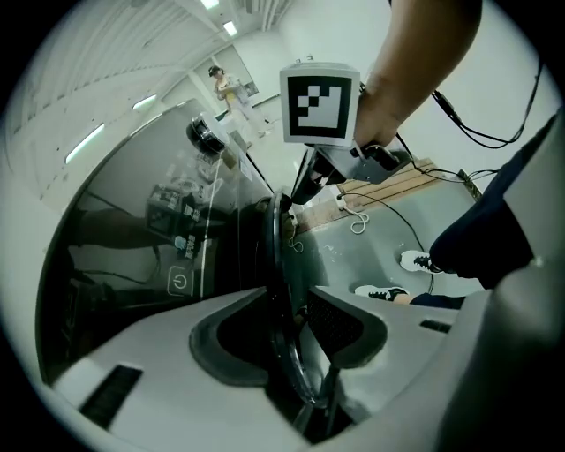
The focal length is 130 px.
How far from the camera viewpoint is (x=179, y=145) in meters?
0.103

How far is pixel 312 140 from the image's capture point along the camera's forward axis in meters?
0.112

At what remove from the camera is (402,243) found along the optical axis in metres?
0.626

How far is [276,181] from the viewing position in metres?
1.664

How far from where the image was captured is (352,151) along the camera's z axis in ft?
0.385

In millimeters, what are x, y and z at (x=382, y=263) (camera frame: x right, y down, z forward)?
(550, 223, 628)

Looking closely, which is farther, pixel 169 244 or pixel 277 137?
pixel 277 137

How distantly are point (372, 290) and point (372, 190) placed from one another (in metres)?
0.722

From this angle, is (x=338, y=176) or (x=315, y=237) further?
(x=315, y=237)

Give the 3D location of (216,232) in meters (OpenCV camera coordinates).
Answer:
(-0.063, 0.008, 0.116)

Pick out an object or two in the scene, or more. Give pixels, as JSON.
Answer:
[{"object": "door", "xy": [279, 238]}]

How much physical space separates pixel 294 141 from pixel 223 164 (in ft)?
0.364

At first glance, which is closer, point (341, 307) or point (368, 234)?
point (341, 307)

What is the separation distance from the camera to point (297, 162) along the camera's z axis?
5.539 feet

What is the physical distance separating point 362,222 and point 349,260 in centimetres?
26.0

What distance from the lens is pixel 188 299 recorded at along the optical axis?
0.068 meters

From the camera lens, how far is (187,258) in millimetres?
80

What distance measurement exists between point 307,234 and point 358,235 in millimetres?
329
